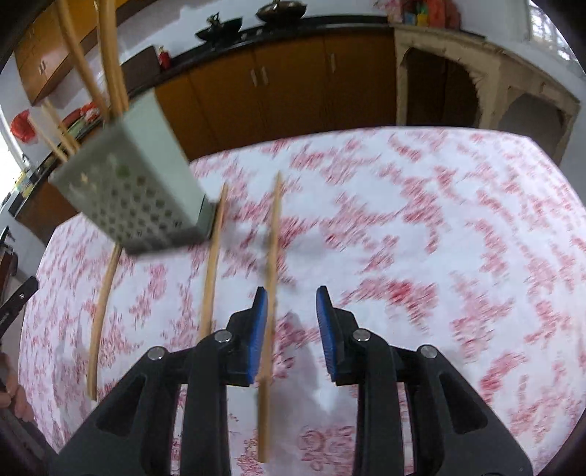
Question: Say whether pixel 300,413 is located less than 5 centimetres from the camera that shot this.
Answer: no

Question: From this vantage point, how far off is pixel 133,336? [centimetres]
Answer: 16.1 centimetres

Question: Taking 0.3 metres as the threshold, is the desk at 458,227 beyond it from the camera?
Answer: no

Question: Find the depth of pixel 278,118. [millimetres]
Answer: 1234 millimetres

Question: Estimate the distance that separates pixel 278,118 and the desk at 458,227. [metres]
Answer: 1.312 metres

